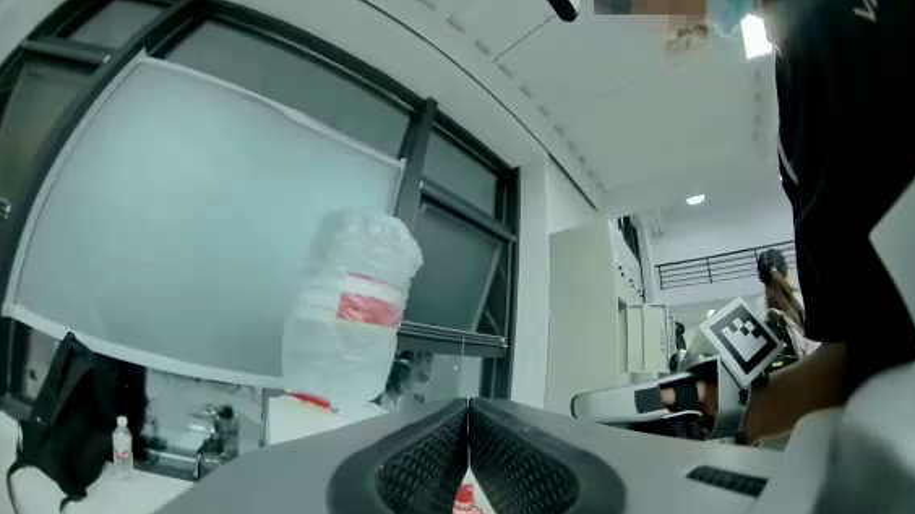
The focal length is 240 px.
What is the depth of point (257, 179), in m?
0.86
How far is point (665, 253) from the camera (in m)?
5.72
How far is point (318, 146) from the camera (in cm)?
107.7
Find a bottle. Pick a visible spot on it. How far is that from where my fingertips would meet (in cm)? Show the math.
Where the fingertips would meet: at (483, 394), depth ≈ 11.0 cm
Bottle: at (362, 261), depth ≈ 51.3 cm
Ahead = object depth - fingertip depth = 51.3 - 11.0 = 40.3 cm
Right of the fingertips ≈ -23.7 cm
Down from the fingertips ≈ -9.9 cm
Total distance = √(ahead² + right² + down²) = √(40.3² + (-23.7)² + (-9.9)²) = 47.8 cm
